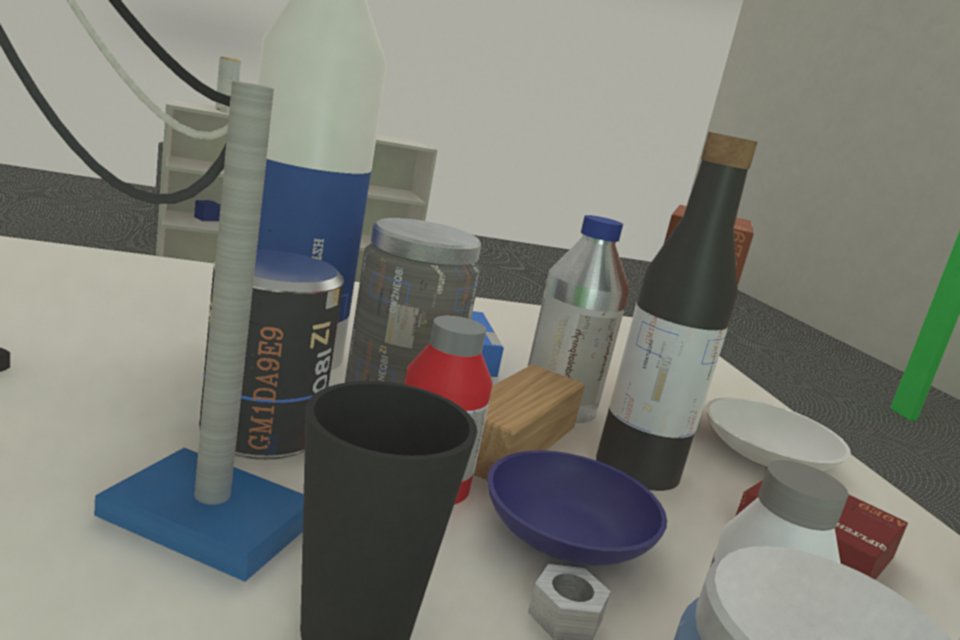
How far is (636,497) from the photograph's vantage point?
1.452ft

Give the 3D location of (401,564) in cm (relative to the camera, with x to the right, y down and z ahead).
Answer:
(-3.0, 9.2, 28.1)

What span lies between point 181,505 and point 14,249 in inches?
19.32

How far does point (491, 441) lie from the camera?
18.02 inches

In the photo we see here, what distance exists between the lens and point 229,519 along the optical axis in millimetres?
353

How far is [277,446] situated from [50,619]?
156 millimetres

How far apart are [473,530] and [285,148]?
0.285m

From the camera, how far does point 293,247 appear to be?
1.738ft

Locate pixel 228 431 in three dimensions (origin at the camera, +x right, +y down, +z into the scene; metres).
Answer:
(-0.119, 0.053, 0.353)

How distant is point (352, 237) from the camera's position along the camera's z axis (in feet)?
1.815

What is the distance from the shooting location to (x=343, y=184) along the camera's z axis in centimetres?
52.8

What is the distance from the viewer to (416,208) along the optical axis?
2.202m

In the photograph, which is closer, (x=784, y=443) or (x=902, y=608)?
(x=902, y=608)

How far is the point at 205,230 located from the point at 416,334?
63.97 inches

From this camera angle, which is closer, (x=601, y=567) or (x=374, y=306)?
(x=601, y=567)

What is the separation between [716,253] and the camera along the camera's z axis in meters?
0.457

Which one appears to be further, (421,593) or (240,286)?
(240,286)
